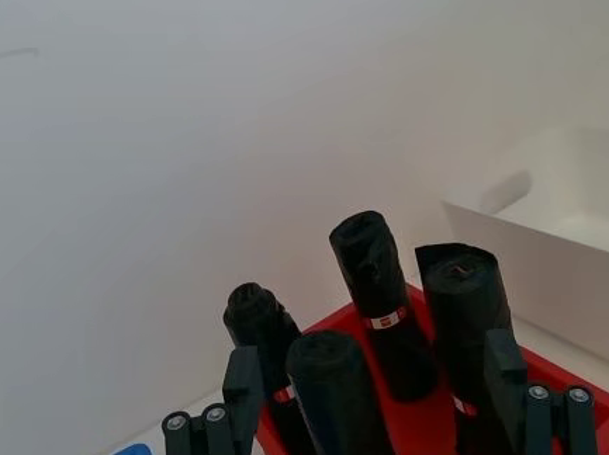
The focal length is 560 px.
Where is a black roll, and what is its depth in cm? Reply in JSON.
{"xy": [364, 246], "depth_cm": 39.5}
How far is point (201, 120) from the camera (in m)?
0.49
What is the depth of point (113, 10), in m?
0.44
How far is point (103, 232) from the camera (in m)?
0.47
